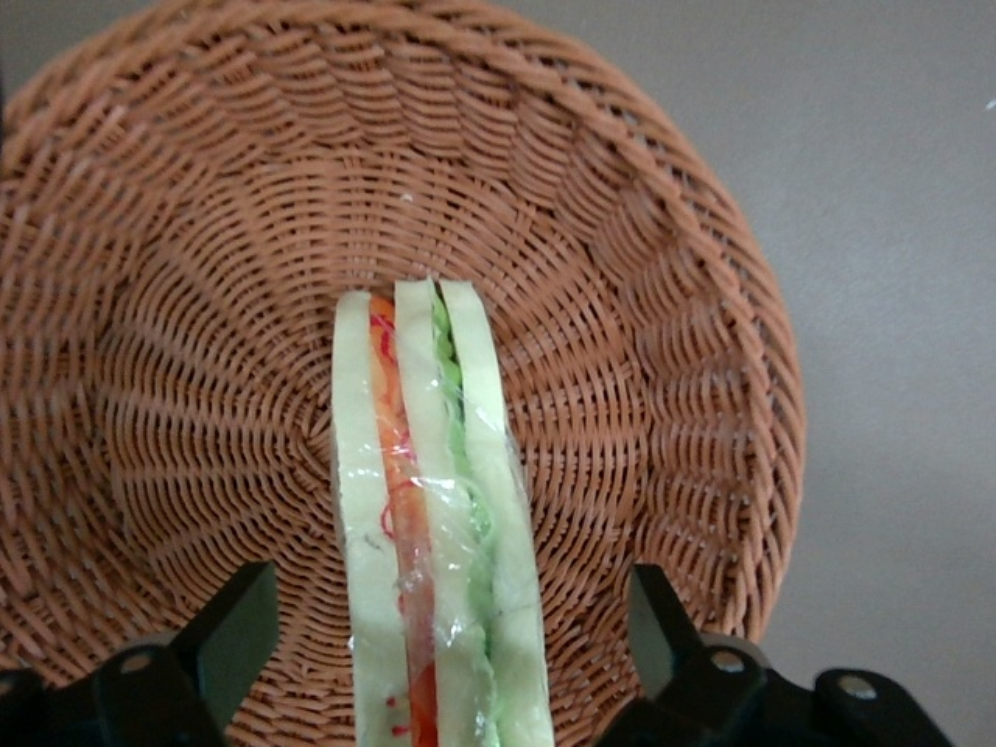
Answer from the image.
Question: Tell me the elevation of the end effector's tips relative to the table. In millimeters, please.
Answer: 87 millimeters

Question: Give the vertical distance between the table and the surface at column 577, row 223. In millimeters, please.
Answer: 22 millimeters

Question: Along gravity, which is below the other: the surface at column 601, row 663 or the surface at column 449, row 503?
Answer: the surface at column 601, row 663

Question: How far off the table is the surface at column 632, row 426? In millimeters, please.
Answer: 18 millimeters

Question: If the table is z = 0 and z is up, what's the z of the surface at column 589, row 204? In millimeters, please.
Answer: 32 millimeters

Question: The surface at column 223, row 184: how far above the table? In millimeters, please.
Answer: 18 millimeters

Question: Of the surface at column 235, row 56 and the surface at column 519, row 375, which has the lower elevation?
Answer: the surface at column 519, row 375

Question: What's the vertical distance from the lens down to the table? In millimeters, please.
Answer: 239 millimeters

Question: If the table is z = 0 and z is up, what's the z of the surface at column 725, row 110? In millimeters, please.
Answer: 0 millimeters

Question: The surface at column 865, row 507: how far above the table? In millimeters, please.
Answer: 0 millimeters

